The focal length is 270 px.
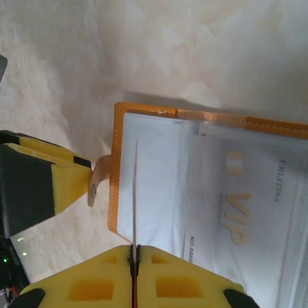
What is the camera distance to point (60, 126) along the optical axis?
0.942 feet

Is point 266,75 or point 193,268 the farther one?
point 266,75

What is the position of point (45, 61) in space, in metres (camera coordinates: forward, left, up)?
(0.295, 0.121, 0.104)

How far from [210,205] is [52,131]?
8.73 inches

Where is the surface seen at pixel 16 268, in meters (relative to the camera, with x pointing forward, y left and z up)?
(0.448, 0.239, -0.199)

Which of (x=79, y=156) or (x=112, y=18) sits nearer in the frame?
(x=112, y=18)

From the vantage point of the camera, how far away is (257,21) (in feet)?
0.44

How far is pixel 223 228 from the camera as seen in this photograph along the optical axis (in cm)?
13.7

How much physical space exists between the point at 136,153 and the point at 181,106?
0.04 meters

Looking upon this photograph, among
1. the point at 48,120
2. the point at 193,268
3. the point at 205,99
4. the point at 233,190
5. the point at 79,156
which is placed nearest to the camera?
the point at 193,268

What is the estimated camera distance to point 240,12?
0.14 m

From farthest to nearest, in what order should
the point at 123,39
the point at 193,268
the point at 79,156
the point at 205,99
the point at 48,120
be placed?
the point at 48,120 > the point at 79,156 > the point at 123,39 > the point at 205,99 > the point at 193,268

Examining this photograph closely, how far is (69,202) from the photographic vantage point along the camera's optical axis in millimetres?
185

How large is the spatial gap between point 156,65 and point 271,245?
12.5 centimetres

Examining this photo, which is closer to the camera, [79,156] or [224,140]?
[224,140]

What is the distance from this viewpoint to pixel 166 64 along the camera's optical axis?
0.572 feet

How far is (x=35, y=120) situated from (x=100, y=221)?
0.17m

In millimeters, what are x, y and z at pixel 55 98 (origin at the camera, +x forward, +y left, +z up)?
(288, 107, 60)

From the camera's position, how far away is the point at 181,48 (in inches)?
6.49

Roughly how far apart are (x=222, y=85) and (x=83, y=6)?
0.16 m

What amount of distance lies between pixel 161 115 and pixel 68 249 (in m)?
0.21

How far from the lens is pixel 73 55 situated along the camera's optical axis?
0.25 meters

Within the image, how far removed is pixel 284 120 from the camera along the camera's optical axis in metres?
0.13
